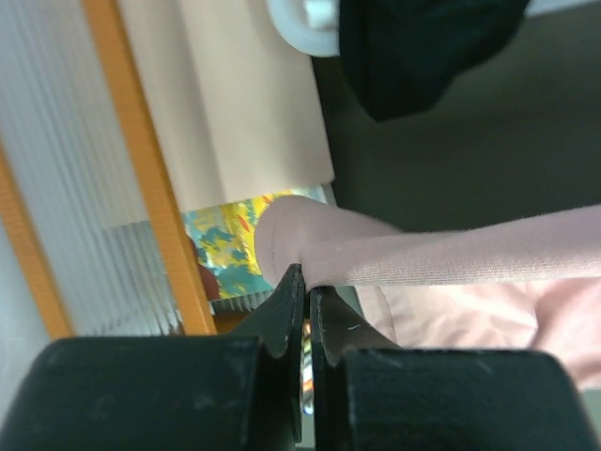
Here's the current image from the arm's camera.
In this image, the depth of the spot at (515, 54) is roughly 30 cm.
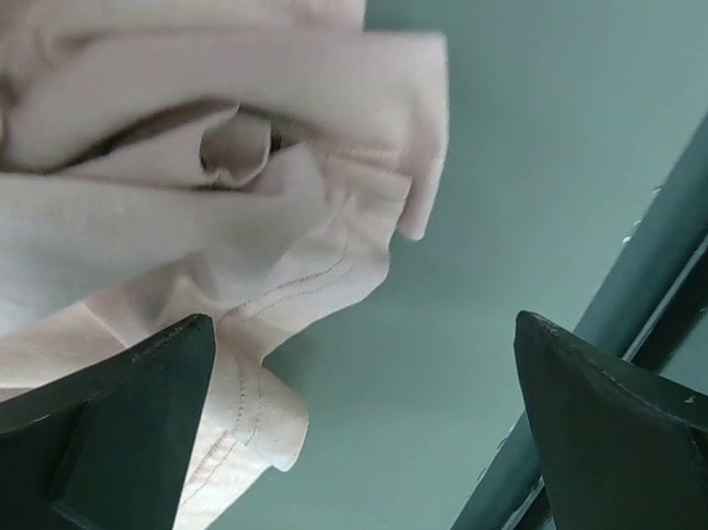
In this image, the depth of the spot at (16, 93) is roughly 14 cm.
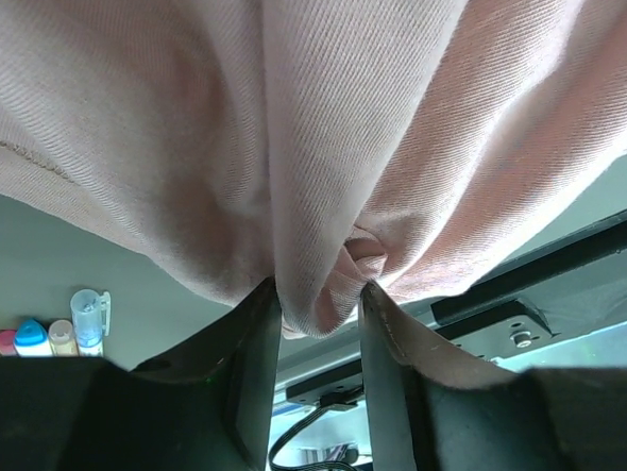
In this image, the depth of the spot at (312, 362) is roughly 30 cm.
